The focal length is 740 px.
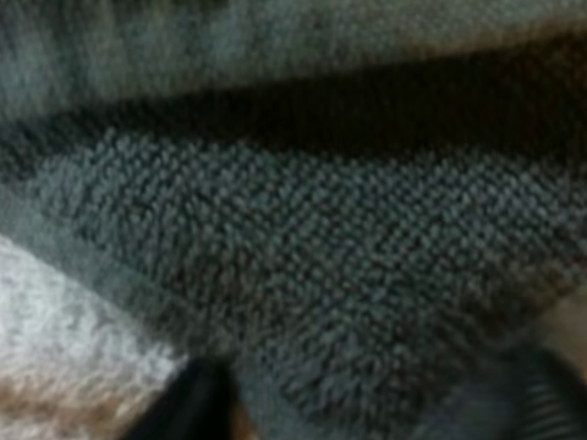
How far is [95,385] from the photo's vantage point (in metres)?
0.119

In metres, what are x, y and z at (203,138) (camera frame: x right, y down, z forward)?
(-0.013, -0.012, 0.109)

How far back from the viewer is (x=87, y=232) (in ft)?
0.374

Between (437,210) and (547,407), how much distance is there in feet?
0.102

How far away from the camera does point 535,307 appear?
4.41 inches

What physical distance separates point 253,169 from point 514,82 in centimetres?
3.9

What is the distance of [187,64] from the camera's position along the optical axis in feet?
0.338

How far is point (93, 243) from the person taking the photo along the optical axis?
11.4 centimetres

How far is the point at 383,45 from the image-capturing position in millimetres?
102

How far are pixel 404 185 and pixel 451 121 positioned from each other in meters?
0.012

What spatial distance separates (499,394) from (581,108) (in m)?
0.044

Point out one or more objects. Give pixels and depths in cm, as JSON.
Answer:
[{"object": "crumpled towel", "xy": [339, 275], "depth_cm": 11.2}]

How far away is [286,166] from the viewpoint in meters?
0.110

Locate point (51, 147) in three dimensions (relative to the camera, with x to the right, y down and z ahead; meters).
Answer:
(-0.035, -0.011, 0.111)

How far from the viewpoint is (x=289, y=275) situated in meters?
0.112
